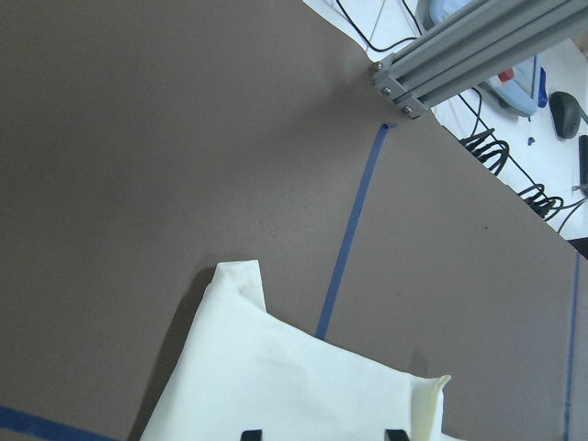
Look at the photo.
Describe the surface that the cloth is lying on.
The cloth is lying on a flat, grey-brown surface.
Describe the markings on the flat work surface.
The surface is marked with straight lines of blue tape.
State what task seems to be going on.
A gripper seems to be handling a white cloth, perhaps to fold it or spread it out.
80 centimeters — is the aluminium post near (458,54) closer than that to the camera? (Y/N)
Y
